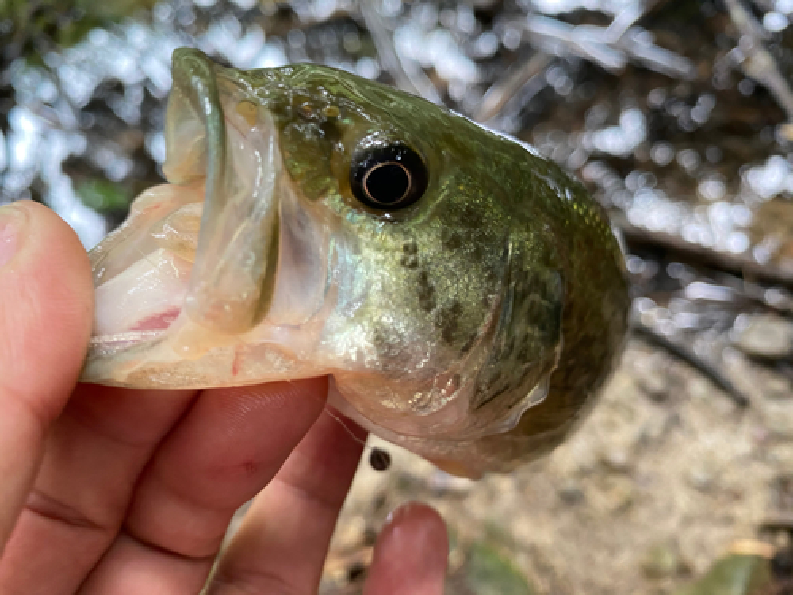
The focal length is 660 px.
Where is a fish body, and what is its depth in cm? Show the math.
Location: (365, 264)
Edge pixels: (137, 202), (622, 340)
Size in pixels = √((622 − 137)² + (340 − 202)²) = 504 px
True size ≈ 8.8 cm
Distance = focal length × true size ÷ size in pixels = 660 × 8.8 ÷ 504 = 11.5 cm
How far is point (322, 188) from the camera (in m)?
0.11
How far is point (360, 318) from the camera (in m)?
0.11
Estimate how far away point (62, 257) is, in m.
0.11
